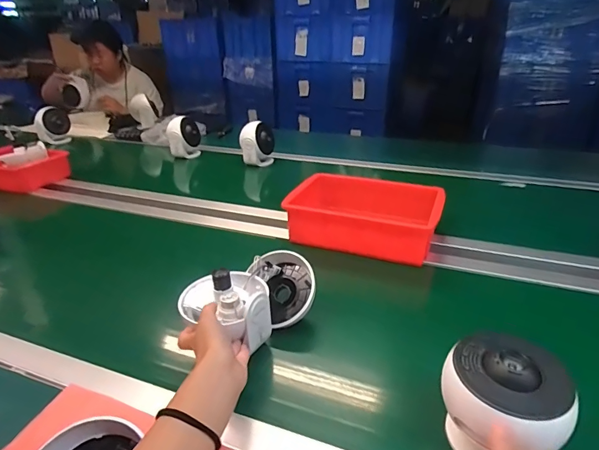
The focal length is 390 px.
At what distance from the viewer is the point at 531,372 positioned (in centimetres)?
36.3

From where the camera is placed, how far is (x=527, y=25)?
2061 mm

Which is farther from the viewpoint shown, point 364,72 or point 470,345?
point 364,72

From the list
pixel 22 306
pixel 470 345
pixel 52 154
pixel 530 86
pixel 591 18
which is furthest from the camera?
pixel 530 86

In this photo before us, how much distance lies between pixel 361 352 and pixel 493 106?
2.110m

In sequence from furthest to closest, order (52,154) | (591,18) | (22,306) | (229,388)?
(591,18) > (52,154) > (22,306) > (229,388)

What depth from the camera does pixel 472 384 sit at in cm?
37.0

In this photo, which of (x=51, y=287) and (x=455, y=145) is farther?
(x=455, y=145)

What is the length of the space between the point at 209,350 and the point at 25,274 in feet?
2.793

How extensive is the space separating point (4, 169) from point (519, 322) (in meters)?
1.331

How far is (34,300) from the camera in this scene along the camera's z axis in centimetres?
99.2

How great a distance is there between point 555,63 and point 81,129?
2.459m

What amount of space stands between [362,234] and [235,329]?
0.324m

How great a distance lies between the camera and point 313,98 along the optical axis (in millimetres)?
2688

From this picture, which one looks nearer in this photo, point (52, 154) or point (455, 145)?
point (52, 154)

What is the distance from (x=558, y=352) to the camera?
30.69 inches

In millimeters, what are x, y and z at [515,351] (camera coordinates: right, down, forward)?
(210, 123, 379)

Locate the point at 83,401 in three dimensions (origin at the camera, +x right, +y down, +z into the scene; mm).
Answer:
(-251, 206, 468)

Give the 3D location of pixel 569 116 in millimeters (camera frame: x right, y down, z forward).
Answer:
(1609, -646, 2301)

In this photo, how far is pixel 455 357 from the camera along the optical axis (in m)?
0.393

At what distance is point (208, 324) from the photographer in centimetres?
40.1

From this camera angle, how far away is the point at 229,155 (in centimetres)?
150.4

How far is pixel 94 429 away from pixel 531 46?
257.9 cm
